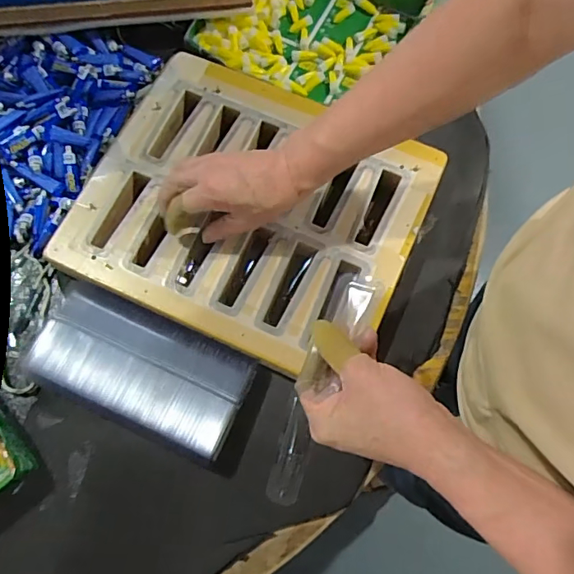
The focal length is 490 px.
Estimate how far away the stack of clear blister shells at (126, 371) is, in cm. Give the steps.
Endpoints: (45, 324), (237, 412)
Actual size ≈ 21.0 cm
Apparent size = √((237 - 45)² + (412 - 324)²) = 211 px
Distance from the camera = focal length × actual size / apparent size = 490 × 21.0 / 211 = 48.8 cm
